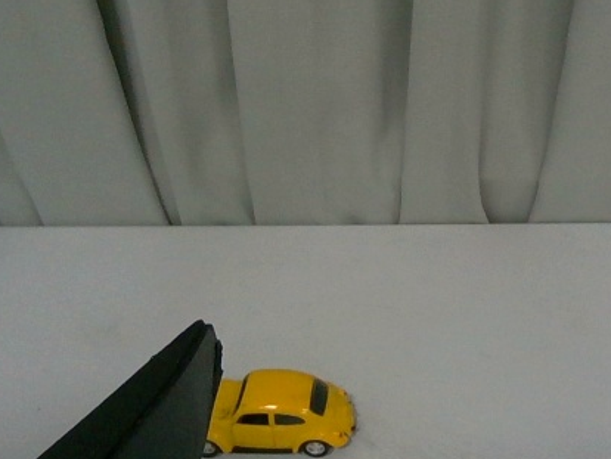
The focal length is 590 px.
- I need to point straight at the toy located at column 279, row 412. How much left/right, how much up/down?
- left: 0.071 m and down: 0.225 m
